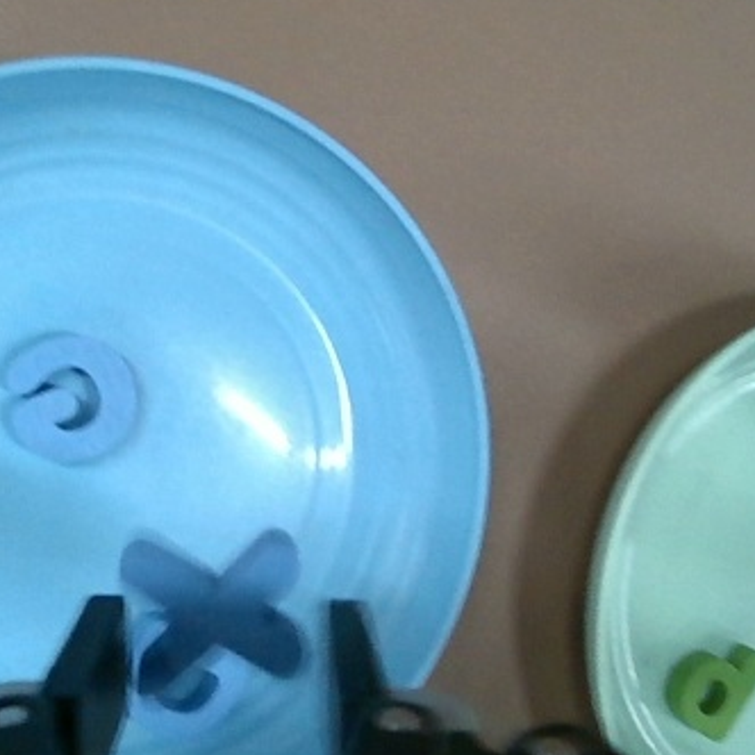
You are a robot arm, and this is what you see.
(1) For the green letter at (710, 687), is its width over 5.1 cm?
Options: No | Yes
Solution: No
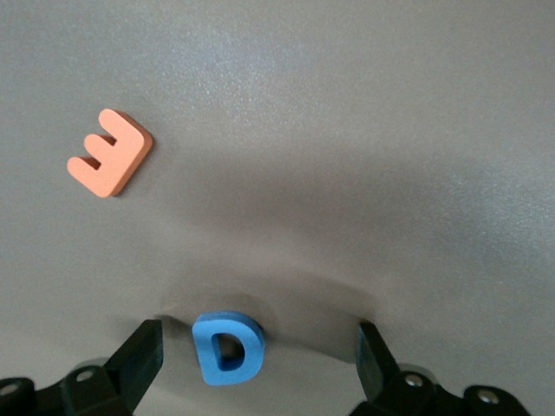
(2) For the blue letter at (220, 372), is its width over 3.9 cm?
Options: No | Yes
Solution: No
